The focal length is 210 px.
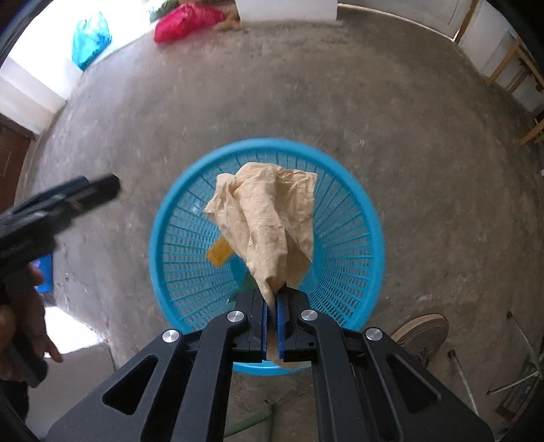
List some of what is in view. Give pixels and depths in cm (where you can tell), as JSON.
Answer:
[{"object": "crumpled brown paper", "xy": [268, 217], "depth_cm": 10.5}, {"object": "teal bag", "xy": [90, 37]}, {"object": "shoe", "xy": [422, 333], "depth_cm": 31.5}, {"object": "round blue mesh basket", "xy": [372, 234]}]

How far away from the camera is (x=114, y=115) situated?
22.31 inches

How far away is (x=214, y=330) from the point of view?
6.6cm

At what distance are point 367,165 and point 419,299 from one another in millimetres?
330

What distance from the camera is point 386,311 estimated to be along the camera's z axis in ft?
1.201

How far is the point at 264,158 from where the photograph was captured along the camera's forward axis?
23.5cm

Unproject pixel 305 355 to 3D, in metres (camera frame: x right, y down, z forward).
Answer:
(0.013, 0.047, 0.063)

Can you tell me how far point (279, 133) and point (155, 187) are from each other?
342mm

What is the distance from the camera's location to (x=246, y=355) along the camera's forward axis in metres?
0.064

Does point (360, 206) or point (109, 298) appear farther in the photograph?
point (109, 298)

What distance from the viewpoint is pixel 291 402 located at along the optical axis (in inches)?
14.04

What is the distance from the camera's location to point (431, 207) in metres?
0.385

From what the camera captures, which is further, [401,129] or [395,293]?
[401,129]

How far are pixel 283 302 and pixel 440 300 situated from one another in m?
0.500

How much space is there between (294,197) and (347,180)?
0.093m

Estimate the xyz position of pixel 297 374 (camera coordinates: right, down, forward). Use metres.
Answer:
(0.060, 0.329, 0.368)

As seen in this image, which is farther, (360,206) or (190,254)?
(190,254)

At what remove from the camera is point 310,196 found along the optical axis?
13.5cm
